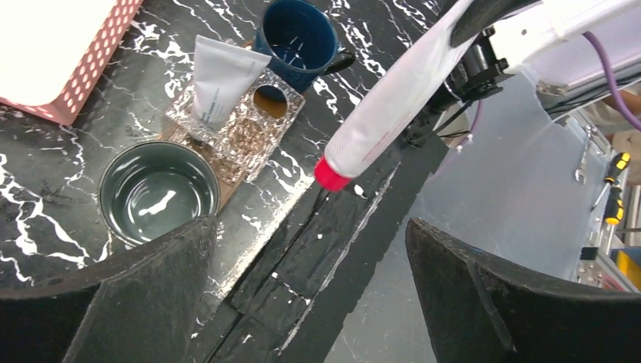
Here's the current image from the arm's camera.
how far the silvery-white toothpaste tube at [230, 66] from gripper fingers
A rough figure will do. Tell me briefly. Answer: Distance is 13 cm.
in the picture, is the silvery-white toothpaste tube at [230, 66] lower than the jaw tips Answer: No.
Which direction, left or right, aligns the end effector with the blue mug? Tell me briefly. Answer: Hmm, left.
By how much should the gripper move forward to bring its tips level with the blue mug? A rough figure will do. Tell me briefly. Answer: About 32 cm along the axis.
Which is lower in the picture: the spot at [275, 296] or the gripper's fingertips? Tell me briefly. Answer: In the picture, the spot at [275, 296] appears lower than the gripper's fingertips.
